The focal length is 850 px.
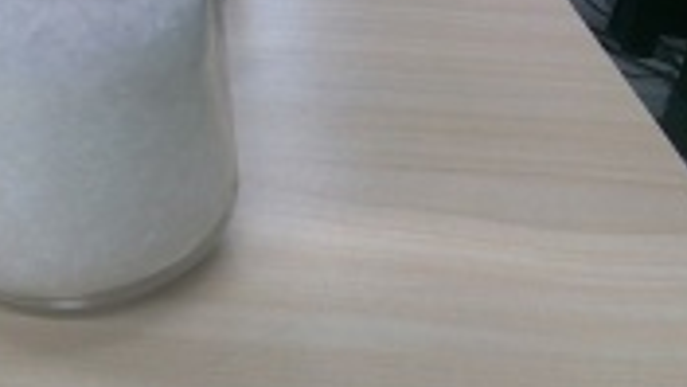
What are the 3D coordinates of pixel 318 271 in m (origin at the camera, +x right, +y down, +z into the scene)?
(-0.005, 0.015, 0.169)

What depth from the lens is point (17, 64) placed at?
122 mm

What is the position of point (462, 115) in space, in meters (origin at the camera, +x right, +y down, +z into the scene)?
(0.032, -0.021, 0.233)

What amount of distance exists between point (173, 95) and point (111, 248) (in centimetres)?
2.8

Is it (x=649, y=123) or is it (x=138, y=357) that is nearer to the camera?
(x=138, y=357)

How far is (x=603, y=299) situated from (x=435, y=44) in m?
0.127

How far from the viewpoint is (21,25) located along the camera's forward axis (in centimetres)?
12.0

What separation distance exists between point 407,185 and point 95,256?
0.083m

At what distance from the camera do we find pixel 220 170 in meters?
0.154

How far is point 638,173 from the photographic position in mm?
215

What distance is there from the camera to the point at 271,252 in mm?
173

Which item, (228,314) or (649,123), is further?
(649,123)

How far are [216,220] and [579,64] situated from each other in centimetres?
15.6

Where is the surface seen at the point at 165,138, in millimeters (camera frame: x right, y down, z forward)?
(-29, -9, 138)

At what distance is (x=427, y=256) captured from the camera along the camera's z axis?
6.97 inches

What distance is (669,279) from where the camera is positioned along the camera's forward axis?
0.583 feet

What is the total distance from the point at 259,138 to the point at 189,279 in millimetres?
59

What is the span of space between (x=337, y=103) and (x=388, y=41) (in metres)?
0.051

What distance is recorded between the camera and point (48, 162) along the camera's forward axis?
0.129m

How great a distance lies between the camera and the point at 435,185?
0.201 metres
